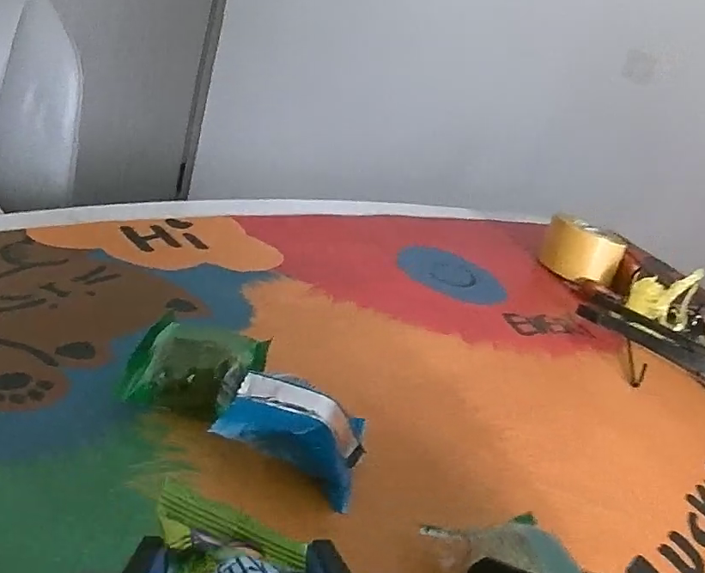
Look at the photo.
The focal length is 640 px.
By my estimate, the spot at pixel (421,313) is 16.7 in from the camera.
From where the picture was taken, the spot at pixel (681,86) is about 34.4 in away.
Comparing the spot at pixel (21,129) with the spot at pixel (440,426), the nearer to the camera is the spot at pixel (440,426).
Looking at the spot at pixel (433,96) and the spot at pixel (653,194), the one further back is the spot at pixel (433,96).
The segment joining the spot at pixel (21,129) and the spot at pixel (653,194) has a length of 37.6 in.
By my estimate, the spot at pixel (407,556) is 8.9 in from the camera.
